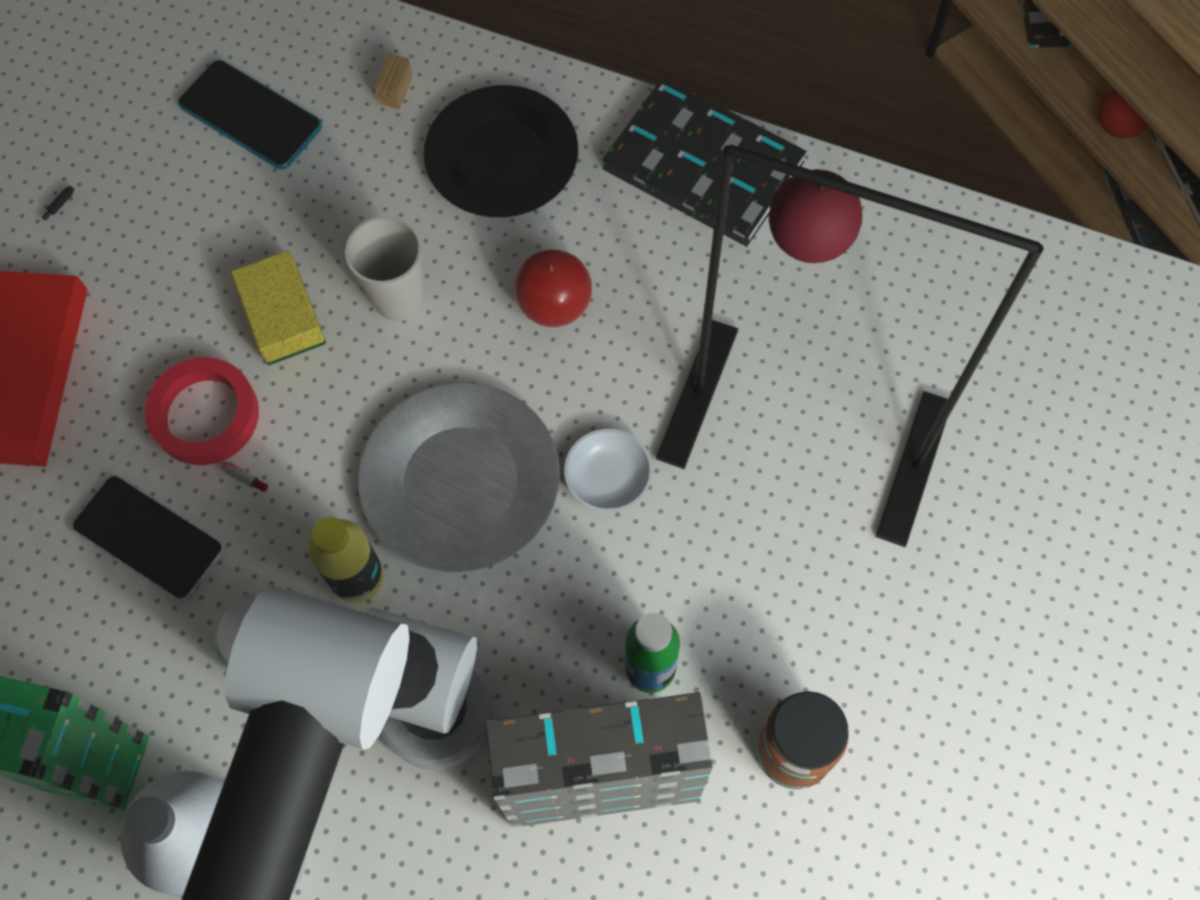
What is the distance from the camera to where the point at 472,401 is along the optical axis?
1.389 metres

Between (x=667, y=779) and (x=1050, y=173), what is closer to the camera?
(x=667, y=779)

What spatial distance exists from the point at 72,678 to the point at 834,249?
0.808 m

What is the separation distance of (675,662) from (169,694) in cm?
47.3

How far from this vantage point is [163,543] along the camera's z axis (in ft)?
4.417

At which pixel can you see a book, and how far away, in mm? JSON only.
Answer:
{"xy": [690, 158], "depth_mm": 1478}

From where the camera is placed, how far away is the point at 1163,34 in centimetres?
183.8

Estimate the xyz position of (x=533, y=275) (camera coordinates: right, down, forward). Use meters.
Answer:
(-0.065, -0.171, 1.376)

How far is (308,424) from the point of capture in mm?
1398

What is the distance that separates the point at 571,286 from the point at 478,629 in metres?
0.344

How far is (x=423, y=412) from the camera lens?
4.549 ft

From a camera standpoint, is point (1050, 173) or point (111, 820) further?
point (1050, 173)

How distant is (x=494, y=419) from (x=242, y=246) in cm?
33.8

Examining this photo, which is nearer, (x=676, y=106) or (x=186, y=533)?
(x=186, y=533)

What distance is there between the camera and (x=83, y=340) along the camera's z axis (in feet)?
4.707

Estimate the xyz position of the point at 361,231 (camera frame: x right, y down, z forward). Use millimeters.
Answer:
(-232, -213, 1366)

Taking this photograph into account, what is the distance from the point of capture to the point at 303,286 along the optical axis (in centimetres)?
141.4

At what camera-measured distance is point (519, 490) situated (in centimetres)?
136.3
